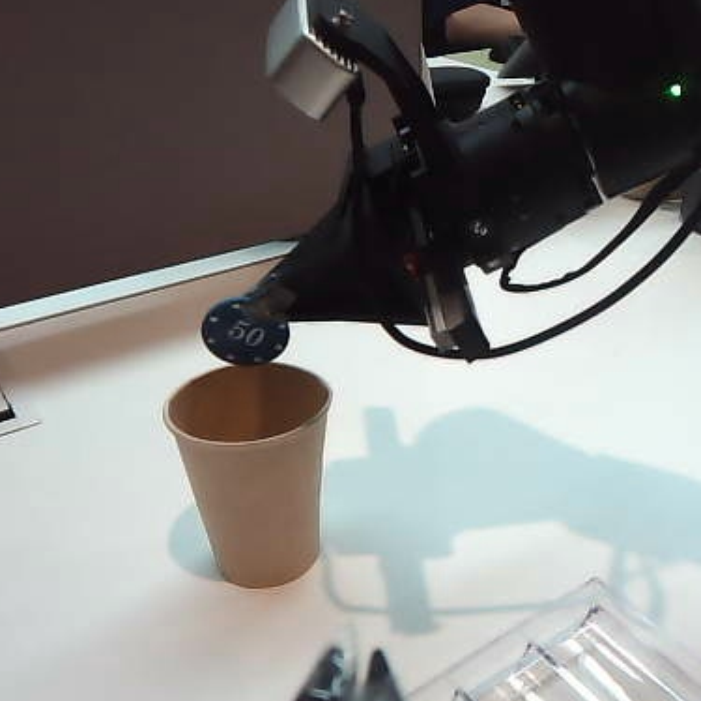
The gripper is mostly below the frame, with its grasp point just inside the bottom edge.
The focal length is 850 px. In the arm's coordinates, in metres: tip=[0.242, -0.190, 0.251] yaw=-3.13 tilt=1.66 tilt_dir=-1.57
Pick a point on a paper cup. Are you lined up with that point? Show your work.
Paper cup: pixel (253, 472)
Spot straight below the gripper: below the image
Error right in the image ≈ -0.081 m
Error up in the image ≈ 0.246 m
Image right, in the arm's axes = (cos(yaw), sin(yaw)) = (cos(-3.13), sin(-3.13)) = (-1.000, -0.012)
Image up, in the arm's axes = (-sin(yaw), cos(yaw)) = (0.012, -1.000)
Move = error right × image right + error up × image up = -0.081 × (-1.000, -0.012) + 0.246 × (0.012, -1.000) = (0.084, -0.245) m
Target = tip + move = (0.242, -0.190) + (0.084, -0.245) = (0.326, -0.435) m
Length of the move = √(0.084² + (-0.245)²) = 0.259 m
Lined up (within 0.02 m)? 0.259 ≥ 0.02, so no
